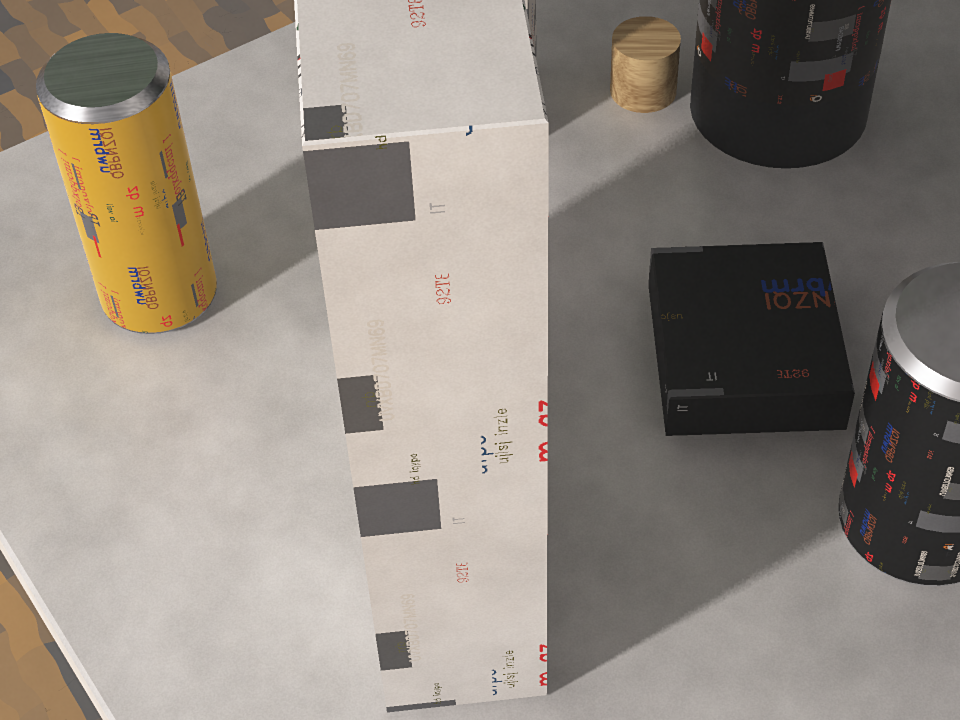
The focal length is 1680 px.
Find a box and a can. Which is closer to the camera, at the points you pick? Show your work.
Box: pixel (437, 327), depth ~ 46.3 cm
Can: pixel (129, 180), depth ~ 67.5 cm
Depths: 46.3 < 67.5
Closer to the camera: box
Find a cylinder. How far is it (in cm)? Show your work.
Pixel: (644, 64)
Edge pixels: (642, 112), (647, 16)
Apparent size = sqrt((647 - 642)**2 + (112 - 16)**2) = 96 px
Actual size ~ 4.7 cm
Distance from the camera = focal length * actual size / apparent size = 1680 * 4.7 / 96 = 82.2 cm
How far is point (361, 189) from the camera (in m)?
0.420
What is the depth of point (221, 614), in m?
0.657
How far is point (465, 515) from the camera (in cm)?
53.4
